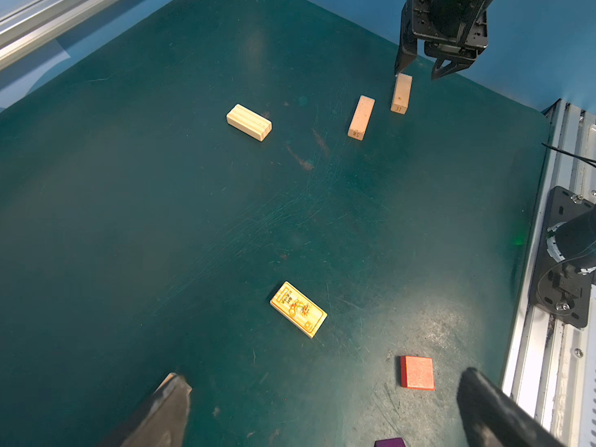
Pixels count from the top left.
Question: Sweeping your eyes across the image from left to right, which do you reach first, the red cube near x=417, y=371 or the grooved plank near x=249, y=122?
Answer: The grooved plank

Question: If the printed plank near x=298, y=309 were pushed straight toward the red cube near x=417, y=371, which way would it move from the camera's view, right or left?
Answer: Right

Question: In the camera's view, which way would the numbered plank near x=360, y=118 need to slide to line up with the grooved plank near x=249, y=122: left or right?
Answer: Left

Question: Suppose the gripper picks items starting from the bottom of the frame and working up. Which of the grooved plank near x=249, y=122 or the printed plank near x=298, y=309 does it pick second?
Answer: The grooved plank

